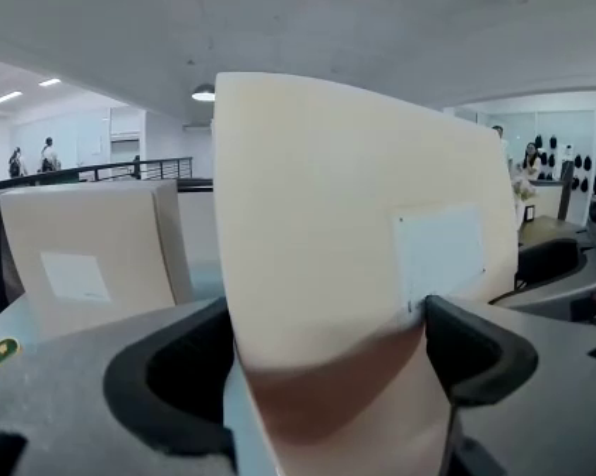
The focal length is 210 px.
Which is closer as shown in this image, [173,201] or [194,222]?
[173,201]

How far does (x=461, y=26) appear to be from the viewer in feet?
5.491

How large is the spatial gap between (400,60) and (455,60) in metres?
1.527

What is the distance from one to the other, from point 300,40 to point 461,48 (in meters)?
3.010

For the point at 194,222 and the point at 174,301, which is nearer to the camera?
the point at 174,301

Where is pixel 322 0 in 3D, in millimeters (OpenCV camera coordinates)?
(244, -3521, 1959)

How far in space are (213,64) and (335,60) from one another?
2872mm

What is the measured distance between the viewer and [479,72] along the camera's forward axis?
185.1 centimetres

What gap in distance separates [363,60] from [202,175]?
6639mm

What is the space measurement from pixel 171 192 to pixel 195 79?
6.382 m

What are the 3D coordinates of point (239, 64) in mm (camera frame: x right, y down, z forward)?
(-1539, -4001, 3952)

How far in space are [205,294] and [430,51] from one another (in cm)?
475.8

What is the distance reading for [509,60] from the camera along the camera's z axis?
134.3cm

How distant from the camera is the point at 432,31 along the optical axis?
2159 mm

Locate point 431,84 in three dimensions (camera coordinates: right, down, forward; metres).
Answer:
(2.465, -2.810, 2.796)

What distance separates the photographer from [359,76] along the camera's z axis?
14.121 ft

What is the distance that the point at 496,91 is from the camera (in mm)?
1753

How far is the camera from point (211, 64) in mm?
3793

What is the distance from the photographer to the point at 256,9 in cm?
220.2

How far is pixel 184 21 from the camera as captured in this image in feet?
7.565
